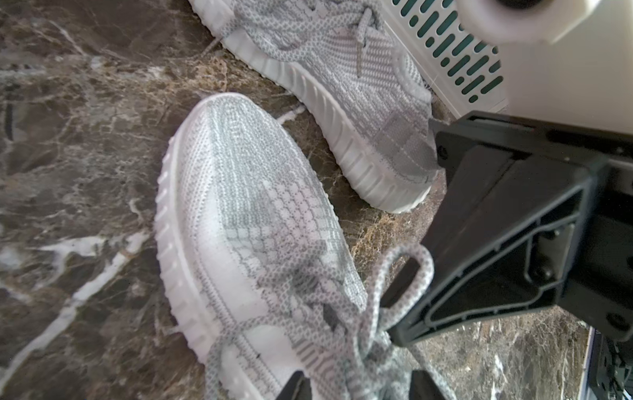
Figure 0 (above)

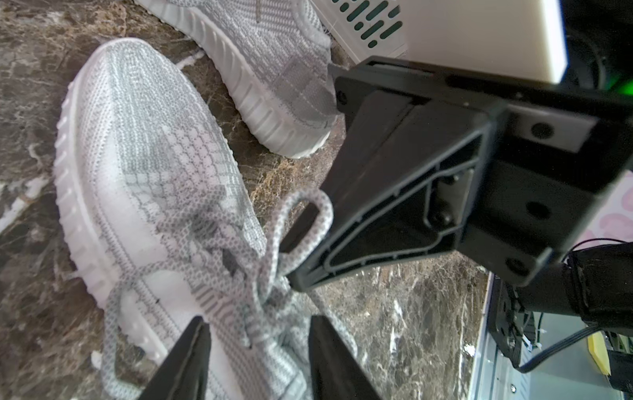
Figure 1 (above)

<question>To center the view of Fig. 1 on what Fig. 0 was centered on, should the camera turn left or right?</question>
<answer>left</answer>
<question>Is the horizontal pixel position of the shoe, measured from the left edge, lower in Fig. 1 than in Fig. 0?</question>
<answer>yes</answer>
